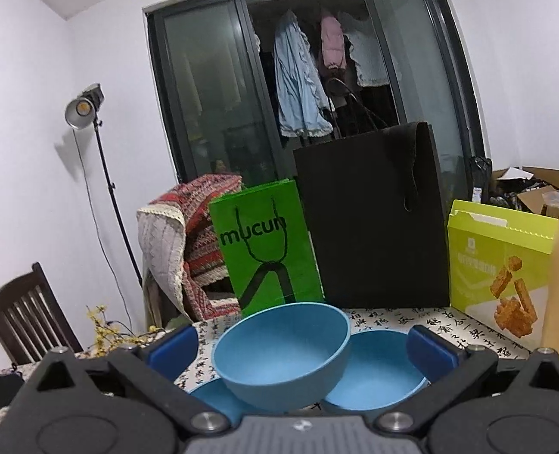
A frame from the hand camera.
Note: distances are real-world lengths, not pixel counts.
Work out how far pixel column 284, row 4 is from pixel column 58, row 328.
268 cm
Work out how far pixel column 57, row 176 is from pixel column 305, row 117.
193 cm
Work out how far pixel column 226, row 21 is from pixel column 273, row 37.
75 cm
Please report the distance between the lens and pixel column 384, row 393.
36 cm
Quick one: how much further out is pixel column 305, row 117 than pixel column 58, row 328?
149 cm
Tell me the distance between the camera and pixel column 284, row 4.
218 cm
